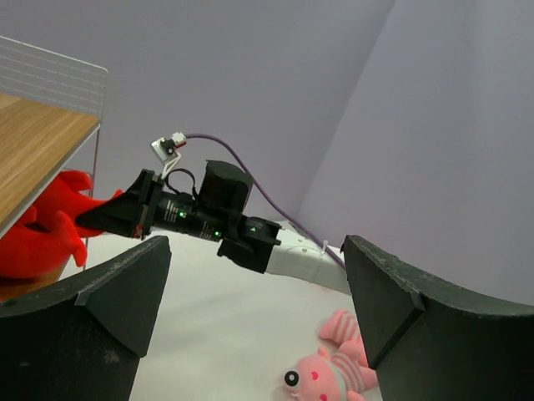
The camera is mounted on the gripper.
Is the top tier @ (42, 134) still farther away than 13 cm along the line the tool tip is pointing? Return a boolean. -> true
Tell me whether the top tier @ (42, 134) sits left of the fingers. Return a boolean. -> true
